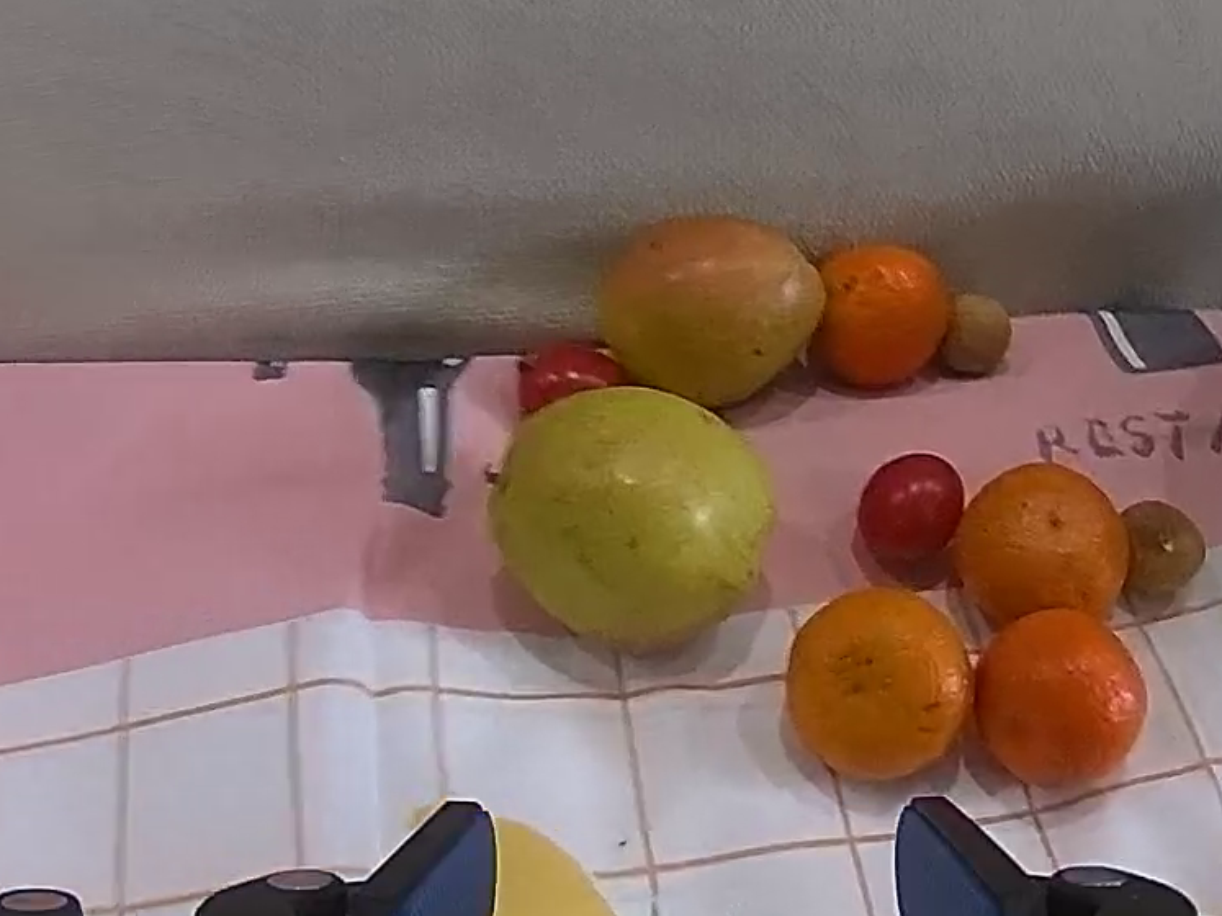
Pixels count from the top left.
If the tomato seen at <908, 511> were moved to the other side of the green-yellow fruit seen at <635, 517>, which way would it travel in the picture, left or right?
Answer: left
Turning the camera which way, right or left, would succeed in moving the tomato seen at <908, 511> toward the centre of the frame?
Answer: right
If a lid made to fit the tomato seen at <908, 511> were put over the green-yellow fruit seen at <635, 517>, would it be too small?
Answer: yes
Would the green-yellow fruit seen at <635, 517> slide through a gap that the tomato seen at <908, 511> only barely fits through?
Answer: no
